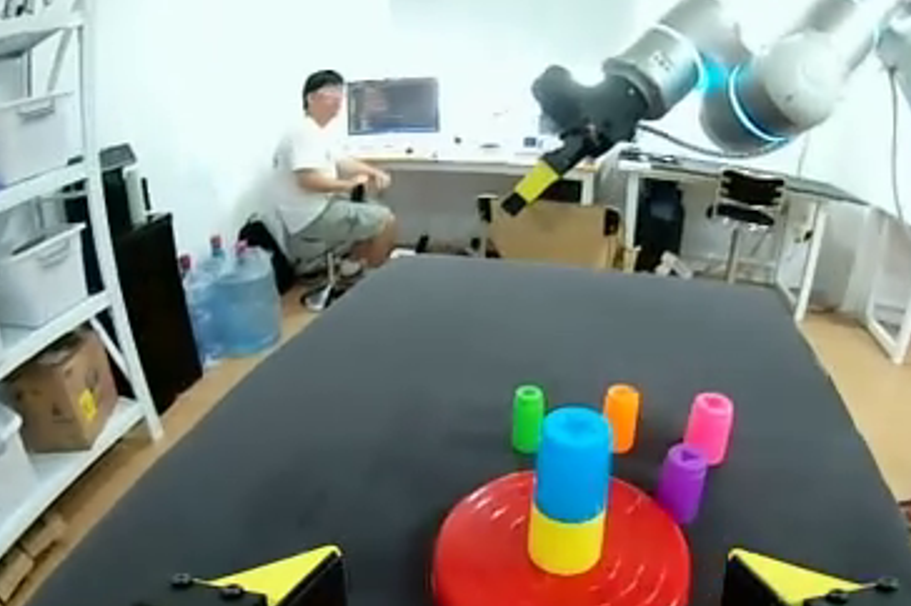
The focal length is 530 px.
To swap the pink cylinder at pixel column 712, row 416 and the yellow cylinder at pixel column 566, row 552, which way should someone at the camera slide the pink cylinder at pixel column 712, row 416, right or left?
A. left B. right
A
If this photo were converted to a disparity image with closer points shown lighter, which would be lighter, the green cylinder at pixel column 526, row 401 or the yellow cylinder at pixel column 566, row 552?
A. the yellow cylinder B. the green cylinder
A
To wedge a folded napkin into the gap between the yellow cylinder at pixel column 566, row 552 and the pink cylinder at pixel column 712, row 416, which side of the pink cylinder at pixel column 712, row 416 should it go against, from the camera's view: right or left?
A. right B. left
B
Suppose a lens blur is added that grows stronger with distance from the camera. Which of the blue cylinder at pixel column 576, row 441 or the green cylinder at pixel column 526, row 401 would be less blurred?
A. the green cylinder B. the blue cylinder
B
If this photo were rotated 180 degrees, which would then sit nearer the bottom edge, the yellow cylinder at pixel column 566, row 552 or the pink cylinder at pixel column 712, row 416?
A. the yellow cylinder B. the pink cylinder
B
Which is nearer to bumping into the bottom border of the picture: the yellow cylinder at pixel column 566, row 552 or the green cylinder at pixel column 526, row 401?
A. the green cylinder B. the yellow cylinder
B
